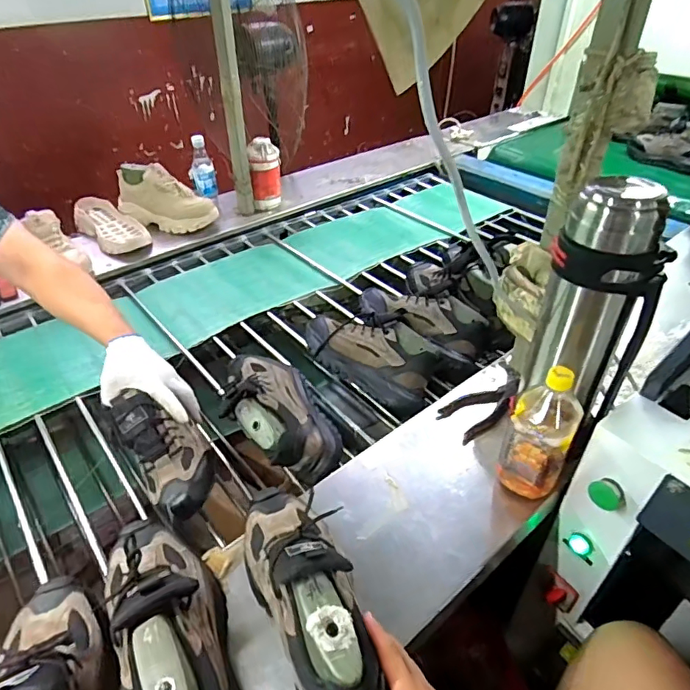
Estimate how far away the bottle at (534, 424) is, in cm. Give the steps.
Edge pixels: (566, 366), (517, 495)
True size parallel to the image plane ≈ 18.4 cm
Size in pixels = sqrt((566 - 517)^2 + (495 - 366)^2) = 138 px
Focal length ≈ 500 px
Distance = focal length * true size / size in pixels = 500 * 18.4 / 138 = 66.7 cm
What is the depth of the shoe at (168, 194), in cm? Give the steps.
Edge pixels: (120, 165), (207, 226)
True size parallel to the image plane ≈ 30.4 cm
Size in pixels = sqrt((207 - 120)^2 + (226 - 165)^2) = 106 px
Distance = focal length * true size / size in pixels = 500 * 30.4 / 106 = 143.4 cm
